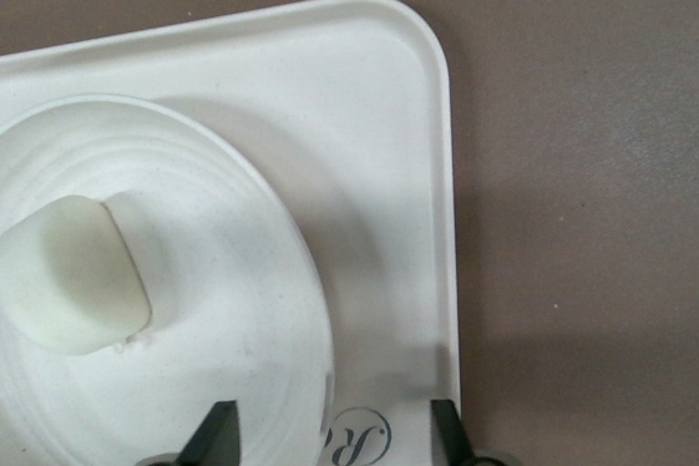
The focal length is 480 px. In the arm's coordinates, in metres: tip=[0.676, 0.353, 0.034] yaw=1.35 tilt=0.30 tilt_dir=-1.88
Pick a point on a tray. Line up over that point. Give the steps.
Tray: at (375, 131)
Where the gripper would land: (360, 387)
Error right in the picture ≈ 0.008 m
Error up in the picture ≈ 0.099 m
Picture right, in the arm's axes = (cos(yaw), sin(yaw)) = (cos(1.35), sin(1.35)) = (0.219, 0.976)
Picture up, in the arm's axes = (-sin(yaw), cos(yaw)) = (-0.976, 0.219)
Move = error right × picture right + error up × picture up = 0.008 × (0.219, 0.976) + 0.099 × (-0.976, 0.219) = (-0.095, 0.029) m
New position = tip + move = (0.676, 0.353) + (-0.095, 0.029) = (0.581, 0.382) m
Length of the move = √((-0.095)² + 0.029²) = 0.099 m
Lined up before moving (within 0.02 m)? 0.099 ≥ 0.02, so no
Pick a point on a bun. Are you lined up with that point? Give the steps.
Bun: at (70, 274)
Where the gripper would land: (360, 387)
Error right in the picture ≈ -0.098 m
Error up in the picture ≈ 0.049 m
Picture right, in the arm's axes = (cos(yaw), sin(yaw)) = (cos(1.35), sin(1.35)) = (0.219, 0.976)
Picture up, in the arm's axes = (-sin(yaw), cos(yaw)) = (-0.976, 0.219)
Move = error right × picture right + error up × picture up = -0.098 × (0.219, 0.976) + 0.049 × (-0.976, 0.219) = (-0.069, -0.085) m
New position = tip + move = (0.676, 0.353) + (-0.069, -0.085) = (0.607, 0.268) m
Length of the move = √((-0.069)² + (-0.085)²) = 0.109 m
Lined up (within 0.02 m)? 0.109 ≥ 0.02, so no
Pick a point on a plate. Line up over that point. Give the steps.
Plate: at (213, 268)
Where the gripper would land: (360, 387)
Error right in the picture ≈ -0.063 m
Error up in the picture ≈ 0.046 m
Picture right, in the arm's axes = (cos(yaw), sin(yaw)) = (cos(1.35), sin(1.35)) = (0.219, 0.976)
Picture up, in the arm's axes = (-sin(yaw), cos(yaw)) = (-0.976, 0.219)
Move = error right × picture right + error up × picture up = -0.063 × (0.219, 0.976) + 0.046 × (-0.976, 0.219) = (-0.059, -0.051) m
New position = tip + move = (0.676, 0.353) + (-0.059, -0.051) = (0.617, 0.302) m
Length of the move = √((-0.059)² + (-0.051)²) = 0.078 m
Lined up before moving (within 0.02 m)? 0.078 ≥ 0.02, so no
